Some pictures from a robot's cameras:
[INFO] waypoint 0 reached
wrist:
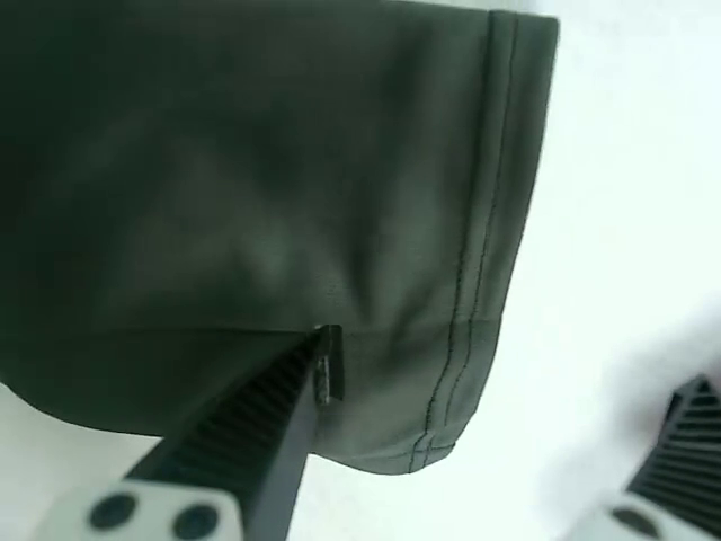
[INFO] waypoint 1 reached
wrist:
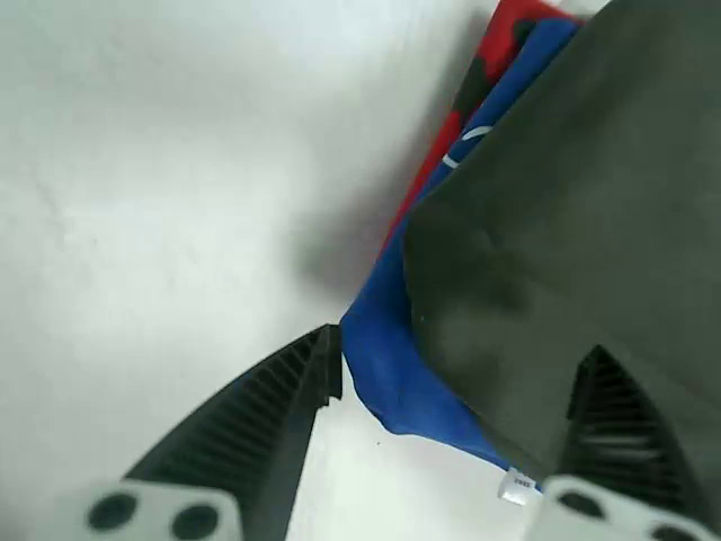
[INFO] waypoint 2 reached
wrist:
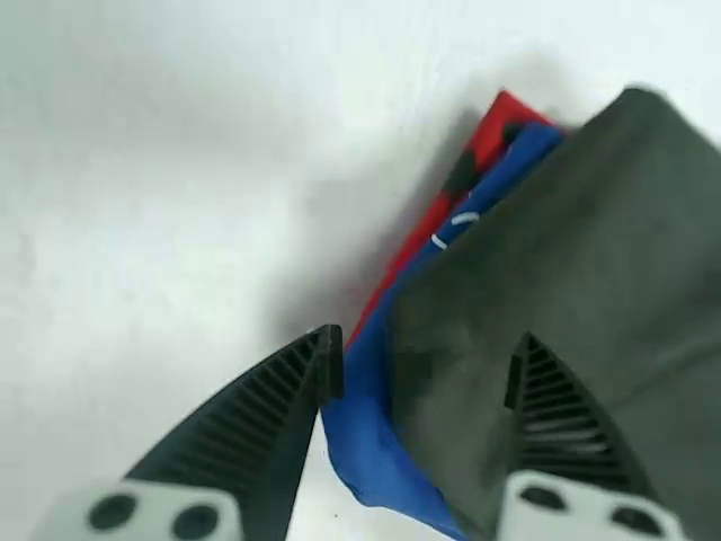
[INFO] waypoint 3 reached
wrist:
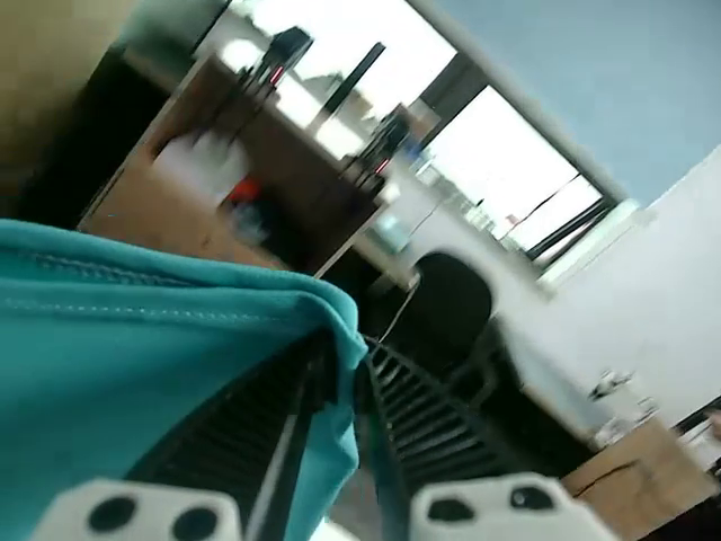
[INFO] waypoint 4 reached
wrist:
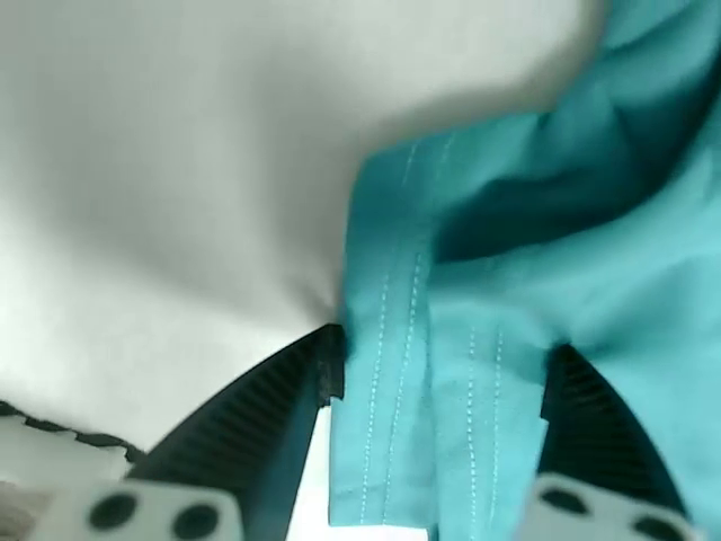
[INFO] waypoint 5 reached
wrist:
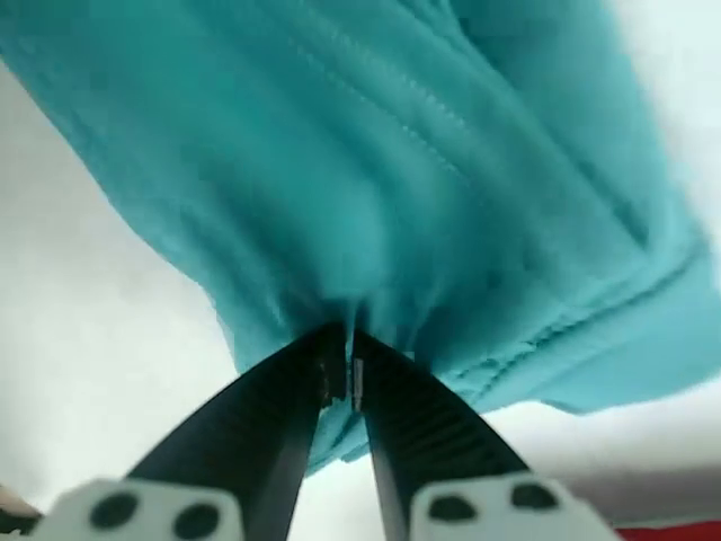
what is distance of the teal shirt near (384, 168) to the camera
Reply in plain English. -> The camera is 11.9 cm from the teal shirt near (384, 168).
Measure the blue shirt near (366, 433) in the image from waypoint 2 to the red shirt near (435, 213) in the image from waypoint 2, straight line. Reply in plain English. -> 8.0 cm or so.
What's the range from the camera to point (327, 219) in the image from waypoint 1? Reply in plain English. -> Looks like 20.4 cm.
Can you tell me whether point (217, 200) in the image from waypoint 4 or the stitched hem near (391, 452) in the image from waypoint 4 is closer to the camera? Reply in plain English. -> Point (217, 200) in the image from waypoint 4.
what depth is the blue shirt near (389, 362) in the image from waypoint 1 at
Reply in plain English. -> 15.8 cm, roughly.
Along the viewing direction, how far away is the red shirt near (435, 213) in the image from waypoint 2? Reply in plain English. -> Roughly 18.6 cm.
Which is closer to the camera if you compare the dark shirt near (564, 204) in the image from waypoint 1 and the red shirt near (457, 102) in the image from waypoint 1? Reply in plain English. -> It's the dark shirt.
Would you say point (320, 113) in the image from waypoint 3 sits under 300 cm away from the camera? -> yes
